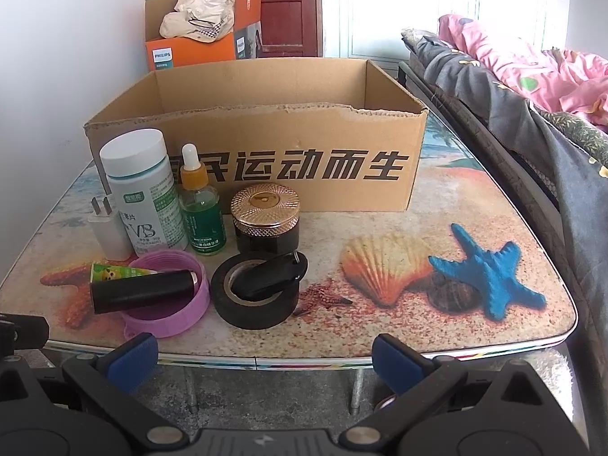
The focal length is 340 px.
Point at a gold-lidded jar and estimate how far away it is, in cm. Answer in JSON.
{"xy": [265, 211], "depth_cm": 25.8}
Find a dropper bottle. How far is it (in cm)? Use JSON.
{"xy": [197, 197], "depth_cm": 25.2}
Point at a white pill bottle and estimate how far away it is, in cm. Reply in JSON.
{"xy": [135, 160], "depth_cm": 21.9}
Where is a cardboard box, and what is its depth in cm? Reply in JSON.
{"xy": [332, 127], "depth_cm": 25.5}
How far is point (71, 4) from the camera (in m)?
0.798
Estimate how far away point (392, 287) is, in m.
0.250
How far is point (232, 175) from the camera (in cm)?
29.2
